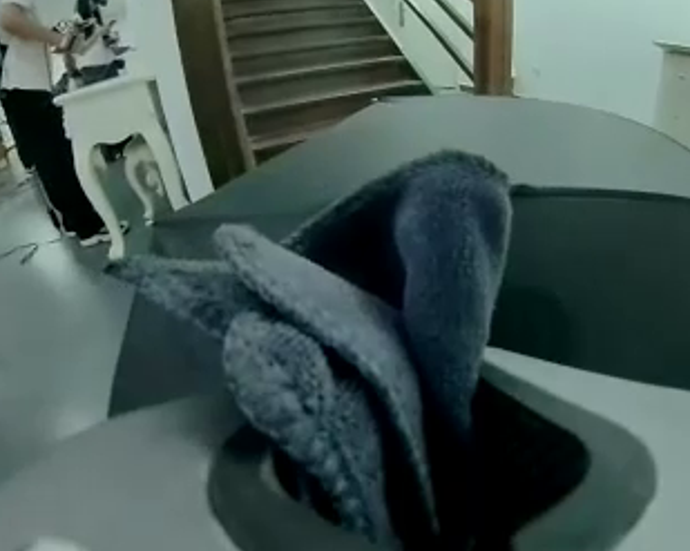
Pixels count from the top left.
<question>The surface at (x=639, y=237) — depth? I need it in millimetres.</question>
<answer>The surface at (x=639, y=237) appears at a camera distance of 109 mm.</answer>
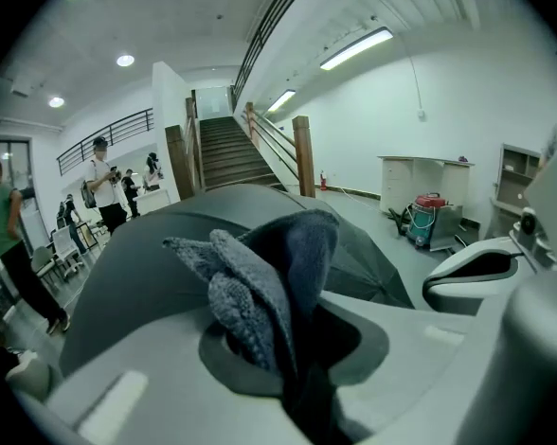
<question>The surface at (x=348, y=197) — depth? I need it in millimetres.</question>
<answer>The surface at (x=348, y=197) appears at a camera distance of 2494 mm.</answer>
